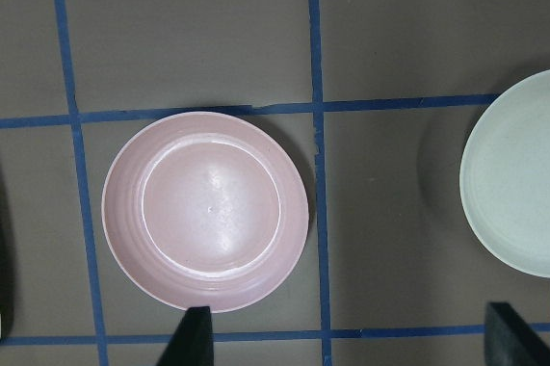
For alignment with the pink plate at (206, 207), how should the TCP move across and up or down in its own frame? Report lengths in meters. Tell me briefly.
Shift 0.122 m left and 0.031 m down.
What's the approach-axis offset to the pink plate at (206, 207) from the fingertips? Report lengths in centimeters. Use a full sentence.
The pink plate at (206, 207) lies ahead of the gripper tips, along the gripper axis, by 29.6 cm.
